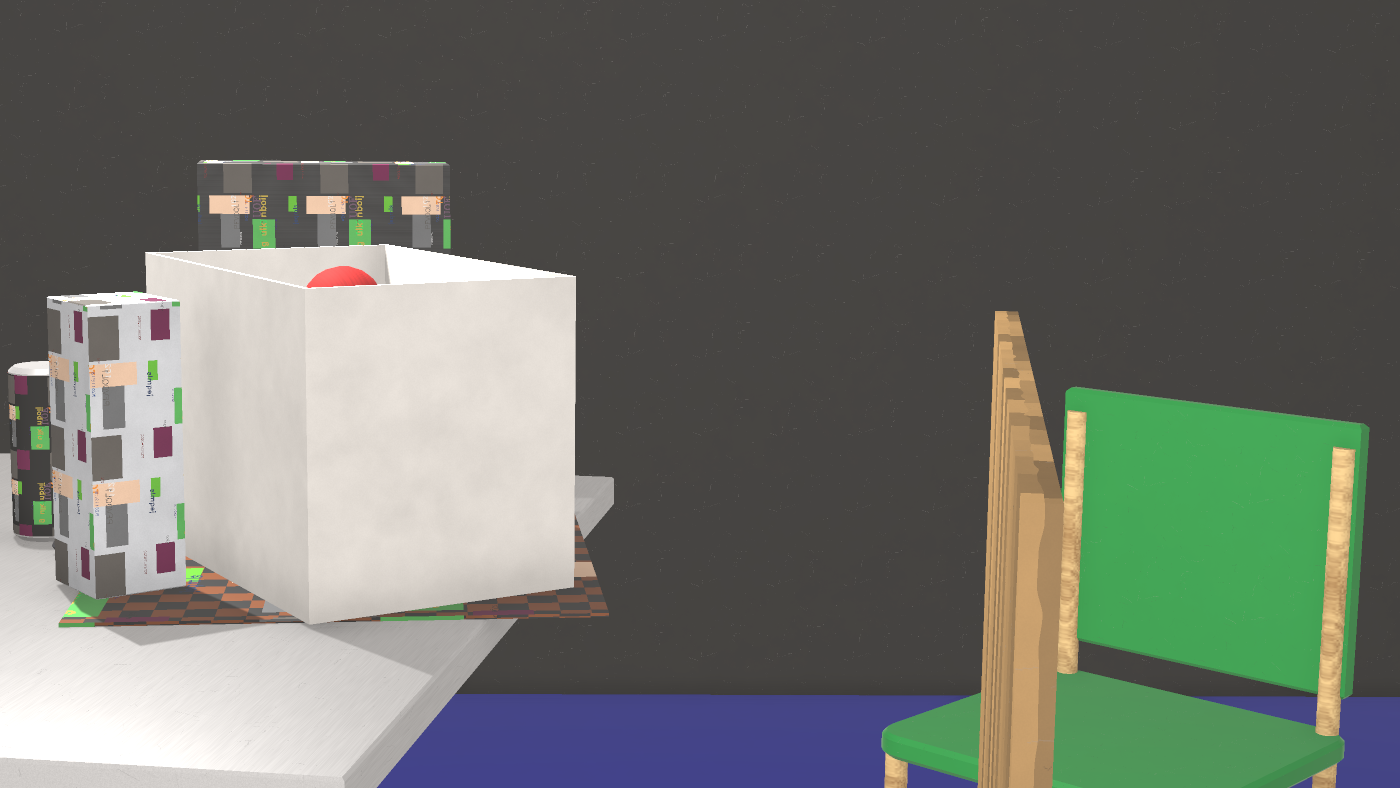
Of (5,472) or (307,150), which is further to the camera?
(307,150)

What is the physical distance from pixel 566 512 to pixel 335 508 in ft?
0.575

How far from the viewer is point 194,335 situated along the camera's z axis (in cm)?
148.8

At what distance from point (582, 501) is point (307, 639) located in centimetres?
47.5

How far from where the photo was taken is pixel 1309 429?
255.0 centimetres

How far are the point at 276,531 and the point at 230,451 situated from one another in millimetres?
91

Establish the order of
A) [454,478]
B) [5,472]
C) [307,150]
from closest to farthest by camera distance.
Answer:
[454,478]
[5,472]
[307,150]

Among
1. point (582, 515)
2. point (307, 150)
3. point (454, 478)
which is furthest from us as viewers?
point (307, 150)

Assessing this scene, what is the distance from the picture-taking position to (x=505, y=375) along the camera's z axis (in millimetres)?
1407

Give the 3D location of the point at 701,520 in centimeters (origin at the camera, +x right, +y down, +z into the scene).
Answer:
(0.3, 25.7, 420.9)

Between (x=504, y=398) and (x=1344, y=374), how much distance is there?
10.356 ft

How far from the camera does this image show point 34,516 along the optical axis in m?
1.581

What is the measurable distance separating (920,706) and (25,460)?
2861 mm

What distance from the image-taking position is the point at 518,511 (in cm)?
142.7

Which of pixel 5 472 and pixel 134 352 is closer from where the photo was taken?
pixel 134 352

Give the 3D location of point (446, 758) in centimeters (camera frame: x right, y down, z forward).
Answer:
(-47.1, 67.7, 384.1)

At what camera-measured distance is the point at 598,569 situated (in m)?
4.216

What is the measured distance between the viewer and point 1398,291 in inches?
165.06

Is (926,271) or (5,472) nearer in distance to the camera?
(5,472)

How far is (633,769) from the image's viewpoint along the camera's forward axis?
379.5cm

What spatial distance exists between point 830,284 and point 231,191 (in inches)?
99.40

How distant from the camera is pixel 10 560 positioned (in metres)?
1.526

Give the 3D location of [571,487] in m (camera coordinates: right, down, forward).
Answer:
(-0.090, 0.065, 1.448)
